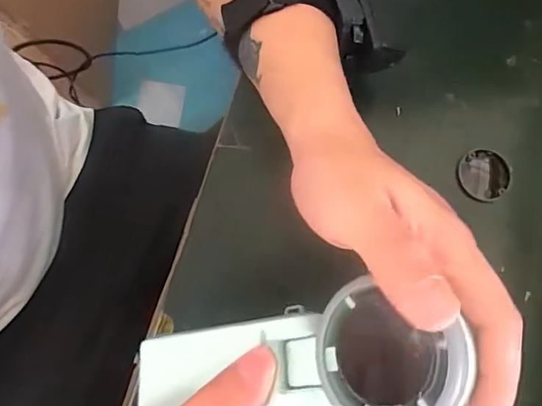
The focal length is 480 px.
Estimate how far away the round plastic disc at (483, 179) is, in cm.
34.8
